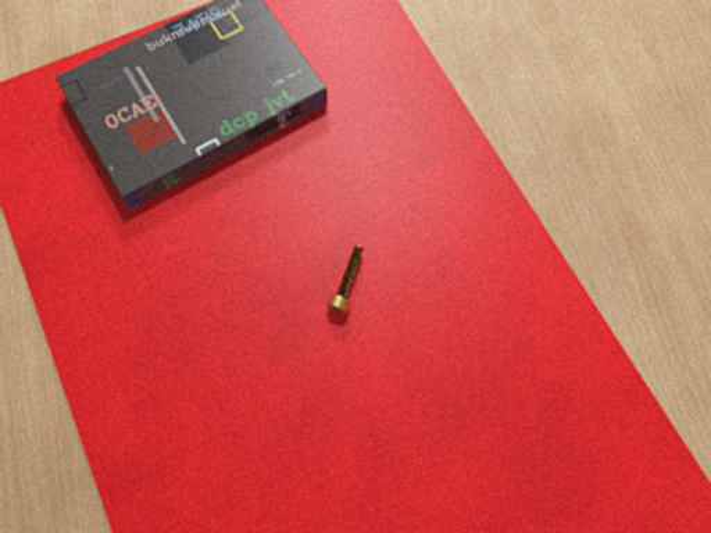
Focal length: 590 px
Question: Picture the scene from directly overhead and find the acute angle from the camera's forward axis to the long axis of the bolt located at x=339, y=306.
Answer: Roughly 18°

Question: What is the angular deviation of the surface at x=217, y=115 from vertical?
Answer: Roughly 90°

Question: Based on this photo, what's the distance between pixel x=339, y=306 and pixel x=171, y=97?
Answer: Roughly 152 mm

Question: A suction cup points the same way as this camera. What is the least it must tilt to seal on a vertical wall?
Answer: Roughly 71°

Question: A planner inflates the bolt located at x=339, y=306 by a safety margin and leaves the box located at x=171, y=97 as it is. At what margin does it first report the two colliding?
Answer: Roughly 86 mm

